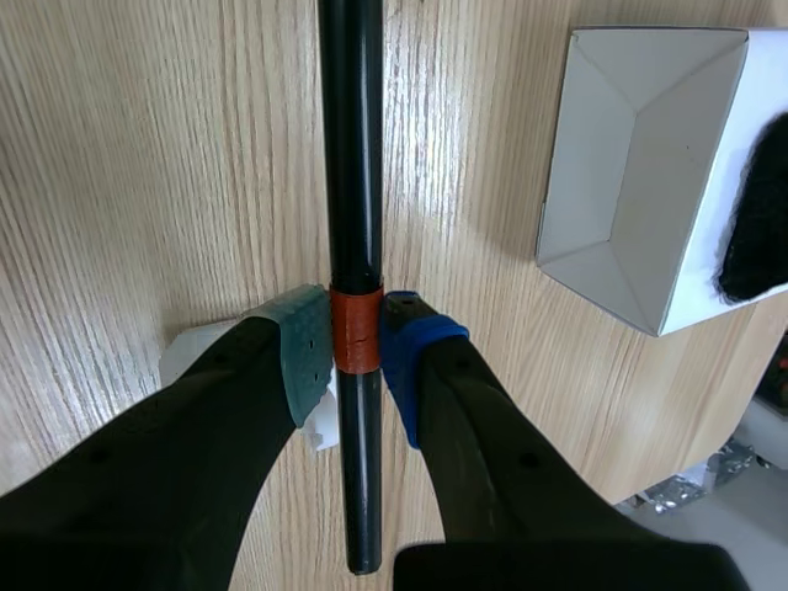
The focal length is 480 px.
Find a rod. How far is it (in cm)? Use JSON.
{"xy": [353, 185], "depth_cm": 9.2}
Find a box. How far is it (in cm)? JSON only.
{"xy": [653, 172], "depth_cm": 18.3}
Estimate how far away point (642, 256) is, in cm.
19.5
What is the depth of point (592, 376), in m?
0.337
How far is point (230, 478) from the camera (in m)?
0.076
